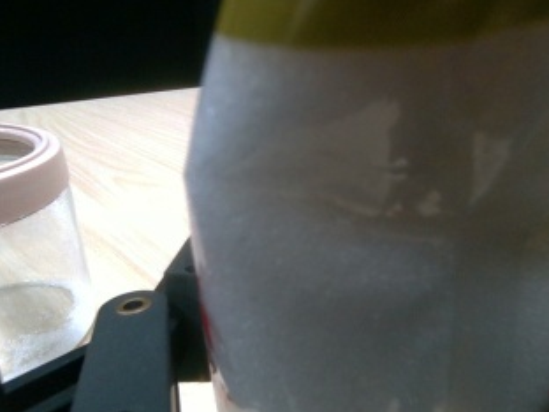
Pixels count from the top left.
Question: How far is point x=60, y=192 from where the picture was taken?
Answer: The camera is 16.0 centimetres from point x=60, y=192.

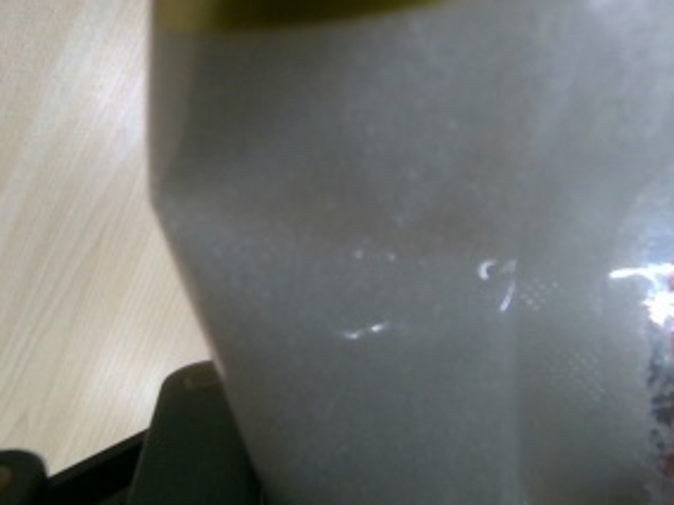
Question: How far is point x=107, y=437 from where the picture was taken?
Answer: The camera is 35.0 centimetres from point x=107, y=437.

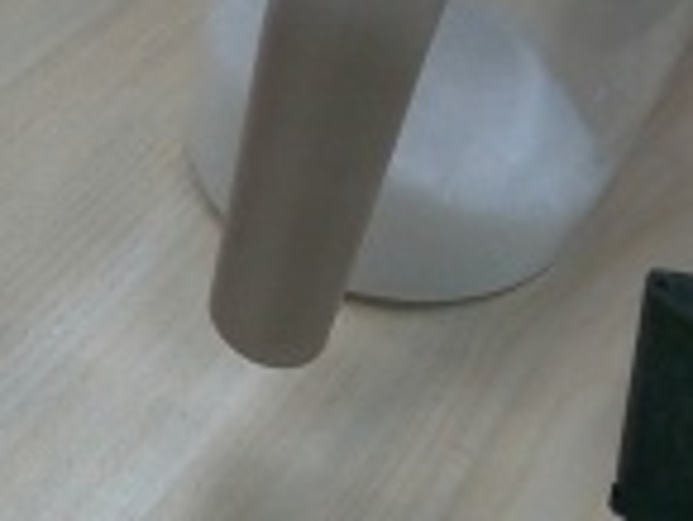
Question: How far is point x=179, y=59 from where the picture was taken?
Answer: The camera is 22.2 centimetres from point x=179, y=59.

